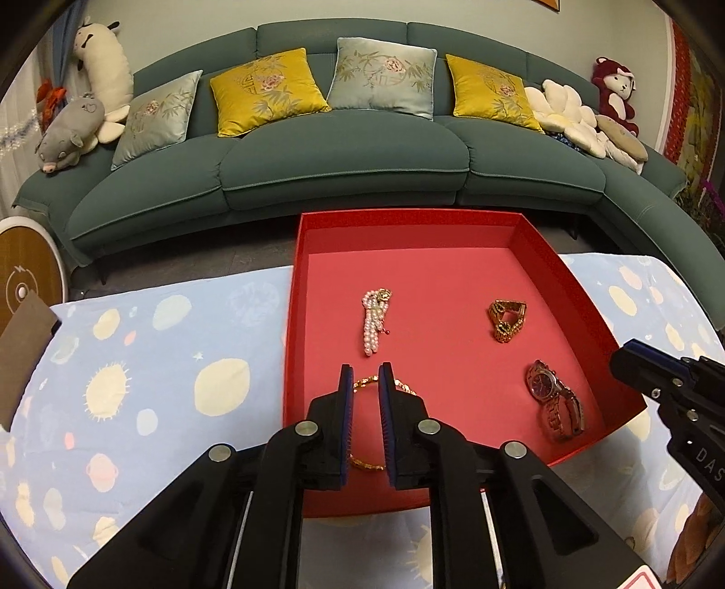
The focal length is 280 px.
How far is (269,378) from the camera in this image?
192mm

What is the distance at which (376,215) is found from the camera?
0.258 metres

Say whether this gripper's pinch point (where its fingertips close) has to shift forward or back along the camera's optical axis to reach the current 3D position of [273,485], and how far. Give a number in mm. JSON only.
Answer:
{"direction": "back", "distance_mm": 75}

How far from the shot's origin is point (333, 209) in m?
0.766

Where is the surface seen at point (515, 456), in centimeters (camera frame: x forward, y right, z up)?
(6.3, 4.3, -4.3)

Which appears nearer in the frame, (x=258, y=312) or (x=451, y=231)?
(x=258, y=312)

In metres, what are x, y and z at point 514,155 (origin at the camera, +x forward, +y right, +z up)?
(0.699, 0.471, 0.467)

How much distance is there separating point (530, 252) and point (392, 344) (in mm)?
186

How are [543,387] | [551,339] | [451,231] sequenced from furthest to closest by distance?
[451,231]
[551,339]
[543,387]

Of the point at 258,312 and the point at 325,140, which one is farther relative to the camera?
the point at 325,140

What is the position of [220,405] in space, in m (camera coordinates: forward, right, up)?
(0.175, -0.104, -0.073)

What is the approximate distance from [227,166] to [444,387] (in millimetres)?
750

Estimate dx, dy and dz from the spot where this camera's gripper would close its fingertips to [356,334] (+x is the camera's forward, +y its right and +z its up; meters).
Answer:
(0.089, -0.006, 0.011)

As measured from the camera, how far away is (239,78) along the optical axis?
29.05 inches

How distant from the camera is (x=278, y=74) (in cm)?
76.2

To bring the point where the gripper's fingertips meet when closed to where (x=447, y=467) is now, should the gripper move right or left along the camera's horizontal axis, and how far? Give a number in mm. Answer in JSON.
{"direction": "right", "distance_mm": 22}

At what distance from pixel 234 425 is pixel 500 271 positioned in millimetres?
284

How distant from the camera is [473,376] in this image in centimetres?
19.4

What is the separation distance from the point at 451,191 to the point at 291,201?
0.477 meters

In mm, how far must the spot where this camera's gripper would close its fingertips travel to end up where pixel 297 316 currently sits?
86

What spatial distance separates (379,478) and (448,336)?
12.3 cm

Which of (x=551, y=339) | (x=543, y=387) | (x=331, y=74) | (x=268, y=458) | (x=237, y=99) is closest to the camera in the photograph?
(x=268, y=458)

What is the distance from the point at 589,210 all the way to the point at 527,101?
56.8 centimetres

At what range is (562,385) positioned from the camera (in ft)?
0.542

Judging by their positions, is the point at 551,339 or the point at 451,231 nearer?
the point at 551,339

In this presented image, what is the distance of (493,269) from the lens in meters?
0.274

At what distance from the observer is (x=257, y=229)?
1026mm
